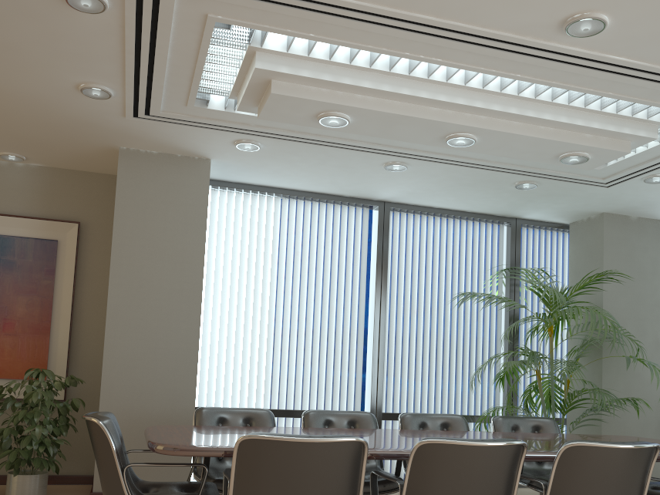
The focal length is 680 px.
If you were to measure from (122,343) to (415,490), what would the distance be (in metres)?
3.32

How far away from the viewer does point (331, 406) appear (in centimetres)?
702

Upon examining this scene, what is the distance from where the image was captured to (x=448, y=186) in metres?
6.74

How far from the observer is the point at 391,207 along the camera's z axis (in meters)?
7.42

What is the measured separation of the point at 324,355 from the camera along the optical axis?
7.05m

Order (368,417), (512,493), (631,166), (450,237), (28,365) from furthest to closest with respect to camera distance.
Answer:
(450,237) → (28,365) → (631,166) → (368,417) → (512,493)

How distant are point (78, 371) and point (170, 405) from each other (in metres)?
1.27

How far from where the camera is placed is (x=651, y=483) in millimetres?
5140

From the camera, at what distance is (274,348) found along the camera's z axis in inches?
274

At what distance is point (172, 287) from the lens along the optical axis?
235 inches

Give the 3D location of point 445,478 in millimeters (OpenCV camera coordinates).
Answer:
(572, 1142, 3274)

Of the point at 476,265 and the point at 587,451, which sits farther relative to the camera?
the point at 476,265

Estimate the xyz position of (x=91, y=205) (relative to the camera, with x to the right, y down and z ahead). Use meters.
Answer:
(-2.35, -0.41, 6.80)

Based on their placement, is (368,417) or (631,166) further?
(631,166)

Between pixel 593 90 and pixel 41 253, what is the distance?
198 inches

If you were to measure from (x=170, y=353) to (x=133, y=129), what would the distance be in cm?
189

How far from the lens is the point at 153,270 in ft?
19.5

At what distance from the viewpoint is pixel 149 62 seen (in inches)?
173

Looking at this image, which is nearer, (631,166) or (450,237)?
(631,166)

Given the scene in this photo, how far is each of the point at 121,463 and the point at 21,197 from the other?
3.89 meters

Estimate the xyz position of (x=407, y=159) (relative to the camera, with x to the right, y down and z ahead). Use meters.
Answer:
(0.67, -0.75, 5.97)

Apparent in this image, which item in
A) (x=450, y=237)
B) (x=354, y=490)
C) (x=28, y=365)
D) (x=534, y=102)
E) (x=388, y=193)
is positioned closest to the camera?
(x=354, y=490)

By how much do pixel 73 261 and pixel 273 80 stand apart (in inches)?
131
